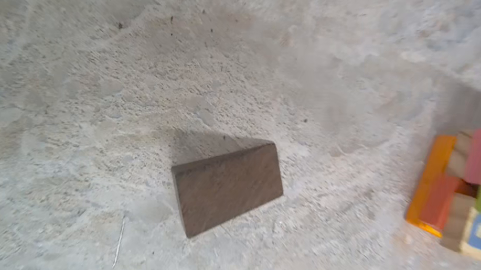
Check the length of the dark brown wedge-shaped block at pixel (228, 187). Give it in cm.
5.8 cm end to end.
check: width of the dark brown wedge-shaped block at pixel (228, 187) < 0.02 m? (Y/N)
N
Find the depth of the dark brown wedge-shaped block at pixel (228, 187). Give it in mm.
The camera is 191 mm from the dark brown wedge-shaped block at pixel (228, 187).
